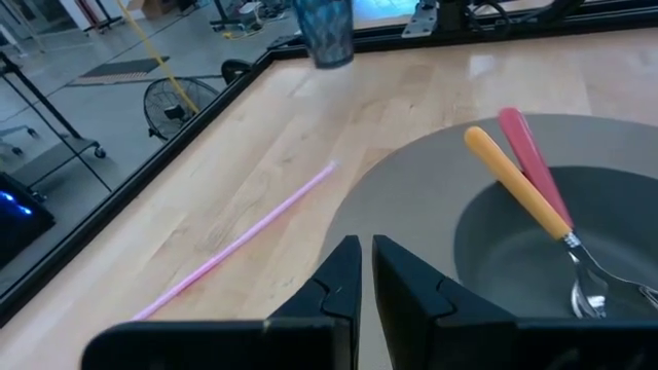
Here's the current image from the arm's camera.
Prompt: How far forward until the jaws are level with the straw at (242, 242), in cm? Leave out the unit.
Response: 21.1

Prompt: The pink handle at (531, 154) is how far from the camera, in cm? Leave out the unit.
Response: 23.6

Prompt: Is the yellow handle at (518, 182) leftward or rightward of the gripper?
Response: right

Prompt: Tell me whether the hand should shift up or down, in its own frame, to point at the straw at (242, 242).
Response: down

